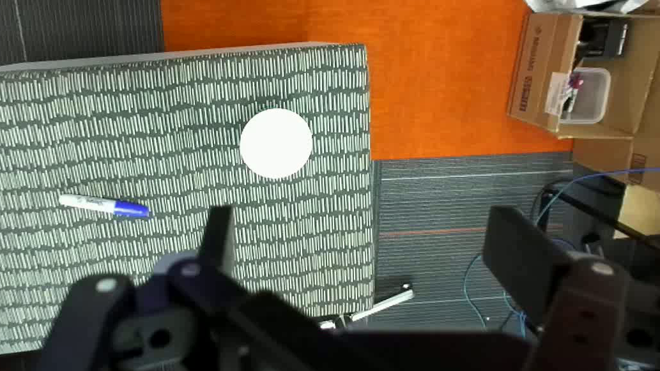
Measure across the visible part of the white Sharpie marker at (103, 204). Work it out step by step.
True size ≈ 14.0 cm
Endpoints: (58, 197), (148, 212)
Size in pixels = √((148 − 58)² + (212 − 197)²) = 91 px
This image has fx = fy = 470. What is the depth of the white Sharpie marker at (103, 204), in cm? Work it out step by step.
Depth = focal length × true size / size in pixels = 470 × 14.0 / 91 = 72.3 cm
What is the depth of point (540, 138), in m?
1.506
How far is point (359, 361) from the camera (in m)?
0.076
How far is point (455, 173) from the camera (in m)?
1.530
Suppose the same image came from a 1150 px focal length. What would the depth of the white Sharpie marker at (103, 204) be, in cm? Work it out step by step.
Depth = focal length × true size / size in pixels = 1150 × 14.0 / 91 = 176.9 cm
